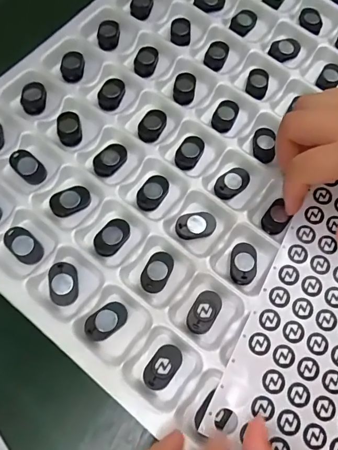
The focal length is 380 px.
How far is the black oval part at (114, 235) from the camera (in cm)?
26.5
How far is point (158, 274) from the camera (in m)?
0.26
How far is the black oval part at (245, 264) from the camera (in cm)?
26.3
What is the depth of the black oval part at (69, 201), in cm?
27.2
